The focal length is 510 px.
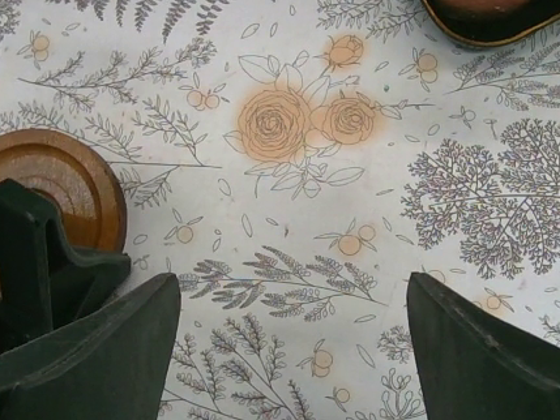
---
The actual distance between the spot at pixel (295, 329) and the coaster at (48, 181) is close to 16 cm.
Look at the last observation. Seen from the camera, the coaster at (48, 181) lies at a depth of 29 cm.
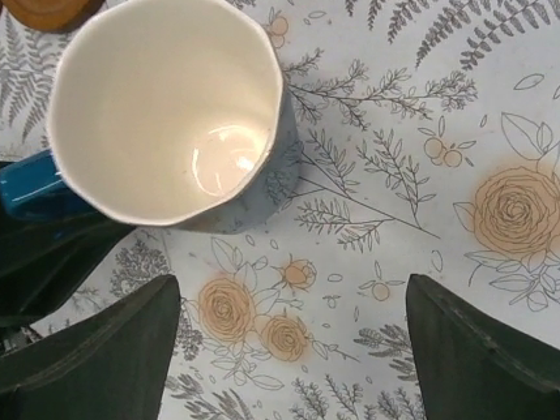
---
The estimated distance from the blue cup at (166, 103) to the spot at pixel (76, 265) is 9 cm.
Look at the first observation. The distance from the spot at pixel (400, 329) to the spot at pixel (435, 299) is 14 cm.
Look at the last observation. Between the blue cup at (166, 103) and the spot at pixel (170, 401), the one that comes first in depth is the blue cup at (166, 103).
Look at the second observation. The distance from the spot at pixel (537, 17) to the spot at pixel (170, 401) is 30 cm.
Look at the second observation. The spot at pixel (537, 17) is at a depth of 22 cm.
